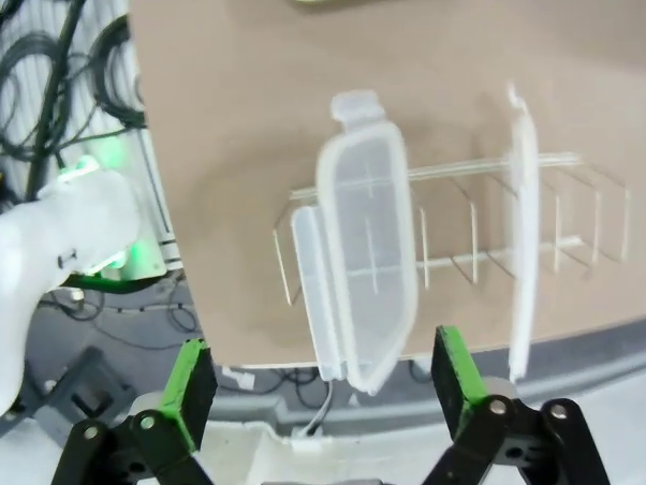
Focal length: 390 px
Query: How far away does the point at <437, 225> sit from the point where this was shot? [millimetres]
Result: 377 millimetres
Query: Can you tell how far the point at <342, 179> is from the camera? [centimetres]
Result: 23.5 centimetres
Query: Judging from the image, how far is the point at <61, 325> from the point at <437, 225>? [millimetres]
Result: 1931 millimetres
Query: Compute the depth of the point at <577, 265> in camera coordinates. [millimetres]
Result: 373 millimetres
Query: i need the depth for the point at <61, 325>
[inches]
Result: 63.6 inches
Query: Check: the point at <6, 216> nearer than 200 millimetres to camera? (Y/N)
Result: N
